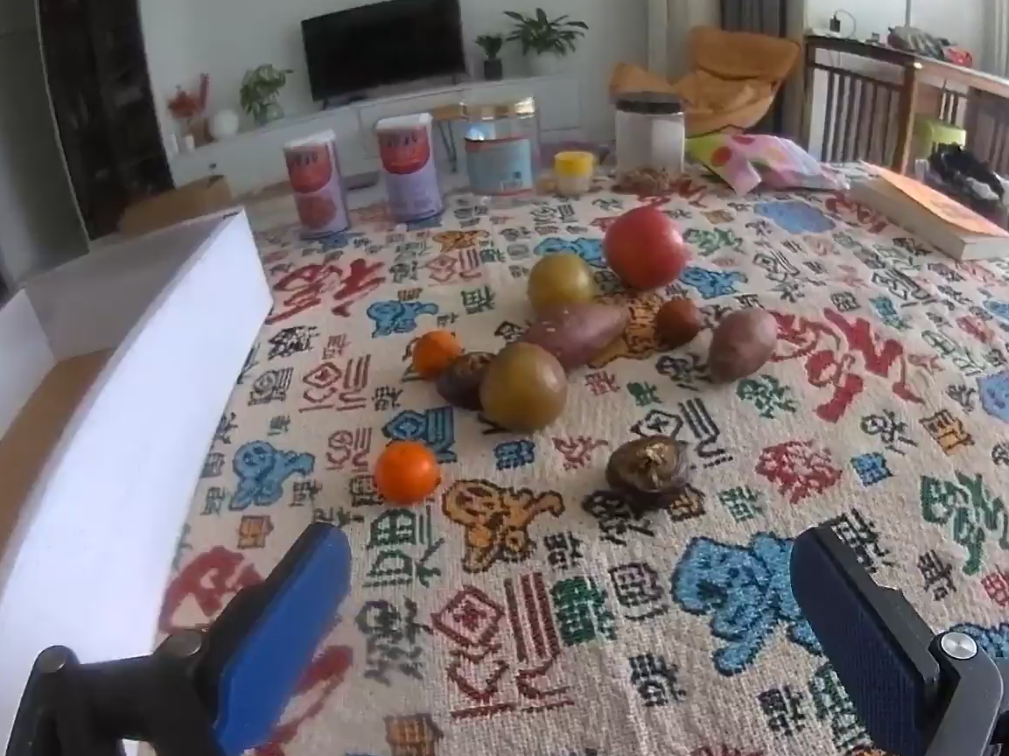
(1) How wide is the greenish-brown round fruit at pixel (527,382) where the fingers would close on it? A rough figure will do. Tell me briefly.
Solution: Maybe 46 mm.
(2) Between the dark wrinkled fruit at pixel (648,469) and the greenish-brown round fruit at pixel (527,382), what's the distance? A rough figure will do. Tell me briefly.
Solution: ~80 mm
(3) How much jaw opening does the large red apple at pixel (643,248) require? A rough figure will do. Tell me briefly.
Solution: 60 mm, roughly.
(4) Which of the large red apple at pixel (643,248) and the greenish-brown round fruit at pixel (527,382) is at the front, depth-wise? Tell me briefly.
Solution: The greenish-brown round fruit is closer.
